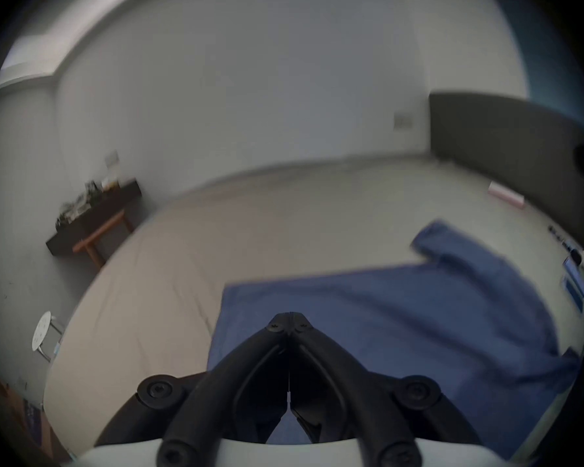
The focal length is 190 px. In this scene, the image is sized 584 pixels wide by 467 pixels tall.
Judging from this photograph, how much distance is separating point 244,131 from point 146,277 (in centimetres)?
97.0

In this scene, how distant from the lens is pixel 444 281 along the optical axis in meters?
0.271

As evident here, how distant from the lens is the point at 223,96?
87.4cm

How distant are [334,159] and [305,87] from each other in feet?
1.621

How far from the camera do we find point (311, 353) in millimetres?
69

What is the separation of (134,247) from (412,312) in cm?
95.7

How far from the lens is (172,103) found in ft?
2.740

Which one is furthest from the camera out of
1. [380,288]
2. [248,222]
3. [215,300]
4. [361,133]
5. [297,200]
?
[361,133]

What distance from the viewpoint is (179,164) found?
3.495 feet

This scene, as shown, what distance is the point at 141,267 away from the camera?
1.574ft

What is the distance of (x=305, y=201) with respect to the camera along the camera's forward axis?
64.4cm

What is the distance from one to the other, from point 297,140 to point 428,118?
3.443ft

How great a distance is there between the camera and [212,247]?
19.90 inches

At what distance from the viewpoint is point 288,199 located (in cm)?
68.7

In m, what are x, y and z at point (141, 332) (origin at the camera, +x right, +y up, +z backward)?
(-0.328, -0.217, -0.278)

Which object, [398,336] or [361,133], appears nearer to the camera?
[398,336]

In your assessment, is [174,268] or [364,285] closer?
[364,285]

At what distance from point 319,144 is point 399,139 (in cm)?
61.1

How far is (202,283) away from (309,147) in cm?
102.7

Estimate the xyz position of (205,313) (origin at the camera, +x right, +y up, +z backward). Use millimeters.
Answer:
(-169, -156, -316)

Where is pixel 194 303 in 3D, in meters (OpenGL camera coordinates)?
(-0.203, -0.148, -0.337)

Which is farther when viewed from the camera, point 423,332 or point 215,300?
point 215,300

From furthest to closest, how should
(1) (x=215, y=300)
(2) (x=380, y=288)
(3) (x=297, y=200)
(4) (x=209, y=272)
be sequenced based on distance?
(3) (x=297, y=200) > (4) (x=209, y=272) > (1) (x=215, y=300) > (2) (x=380, y=288)
